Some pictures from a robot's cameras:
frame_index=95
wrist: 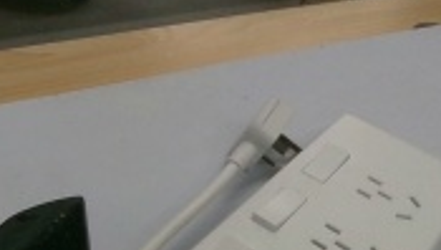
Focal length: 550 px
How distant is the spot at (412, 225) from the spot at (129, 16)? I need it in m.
1.615
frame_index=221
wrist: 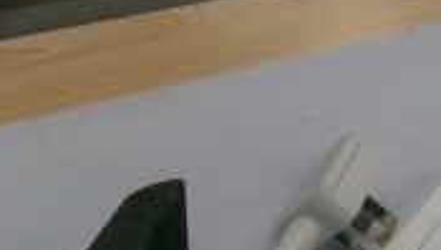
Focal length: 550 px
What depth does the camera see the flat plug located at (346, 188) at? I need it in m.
0.177
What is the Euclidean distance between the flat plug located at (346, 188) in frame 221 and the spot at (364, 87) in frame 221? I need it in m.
0.103
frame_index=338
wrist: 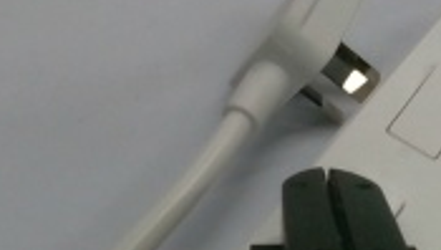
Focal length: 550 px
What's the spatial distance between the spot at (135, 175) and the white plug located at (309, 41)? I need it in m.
0.058
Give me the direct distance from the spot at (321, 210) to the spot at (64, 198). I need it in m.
0.082
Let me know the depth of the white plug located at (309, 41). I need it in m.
0.139
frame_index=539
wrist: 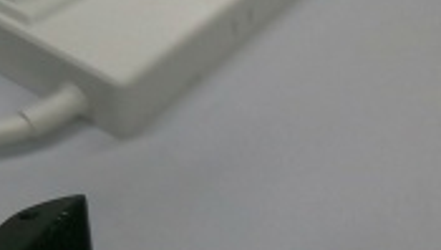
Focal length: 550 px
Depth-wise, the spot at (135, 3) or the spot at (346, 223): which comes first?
spot at (346, 223)
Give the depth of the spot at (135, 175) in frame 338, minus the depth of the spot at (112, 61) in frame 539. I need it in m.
-0.040
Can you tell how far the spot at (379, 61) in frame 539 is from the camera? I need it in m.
0.249
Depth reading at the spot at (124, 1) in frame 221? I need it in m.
1.549
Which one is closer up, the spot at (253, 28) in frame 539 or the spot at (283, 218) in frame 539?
spot at (283, 218) in frame 539
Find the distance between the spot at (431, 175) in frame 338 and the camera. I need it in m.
0.123
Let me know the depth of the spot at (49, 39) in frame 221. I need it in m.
0.333
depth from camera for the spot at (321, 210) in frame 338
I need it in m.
0.089
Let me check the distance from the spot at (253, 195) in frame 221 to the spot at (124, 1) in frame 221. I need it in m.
1.403
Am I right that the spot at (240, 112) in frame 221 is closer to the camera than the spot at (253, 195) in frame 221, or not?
no
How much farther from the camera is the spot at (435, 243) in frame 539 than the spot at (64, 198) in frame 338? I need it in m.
0.027
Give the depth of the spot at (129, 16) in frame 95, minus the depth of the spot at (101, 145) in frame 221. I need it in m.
1.542
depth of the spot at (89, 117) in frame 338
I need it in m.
0.164
